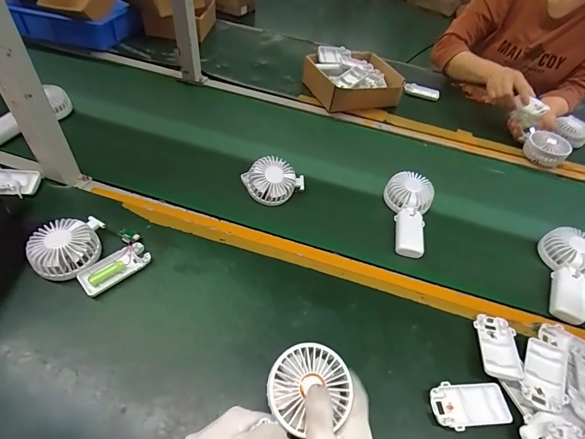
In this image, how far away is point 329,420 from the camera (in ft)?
1.094

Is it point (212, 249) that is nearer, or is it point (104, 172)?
point (212, 249)

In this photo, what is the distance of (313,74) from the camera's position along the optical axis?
3.010 ft

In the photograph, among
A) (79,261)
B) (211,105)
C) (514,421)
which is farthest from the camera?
(211,105)

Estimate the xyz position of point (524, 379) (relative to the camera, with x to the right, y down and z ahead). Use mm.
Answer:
(296, 205, 447)

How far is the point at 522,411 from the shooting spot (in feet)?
1.422

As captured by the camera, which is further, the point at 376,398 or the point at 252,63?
the point at 252,63

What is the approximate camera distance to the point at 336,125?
2.759 feet

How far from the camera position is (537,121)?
2.808 ft

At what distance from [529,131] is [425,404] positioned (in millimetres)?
705

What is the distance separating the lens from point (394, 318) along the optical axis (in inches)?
20.10

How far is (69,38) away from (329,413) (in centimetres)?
109.2

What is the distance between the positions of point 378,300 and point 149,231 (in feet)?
1.238

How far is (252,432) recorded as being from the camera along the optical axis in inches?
13.28

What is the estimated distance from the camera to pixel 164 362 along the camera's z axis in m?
0.457

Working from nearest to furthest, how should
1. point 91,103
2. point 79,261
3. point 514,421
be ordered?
point 514,421
point 79,261
point 91,103

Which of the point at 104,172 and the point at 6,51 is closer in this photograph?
the point at 6,51

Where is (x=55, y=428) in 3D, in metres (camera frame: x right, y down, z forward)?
(-0.267, 0.235, 0.394)

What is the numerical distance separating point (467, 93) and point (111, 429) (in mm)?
1157

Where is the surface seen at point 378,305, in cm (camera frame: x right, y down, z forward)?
(12.7, 12.7, 51.7)

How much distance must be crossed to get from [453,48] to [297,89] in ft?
1.486

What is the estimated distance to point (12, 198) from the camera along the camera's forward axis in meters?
0.554

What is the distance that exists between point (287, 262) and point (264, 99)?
495 millimetres
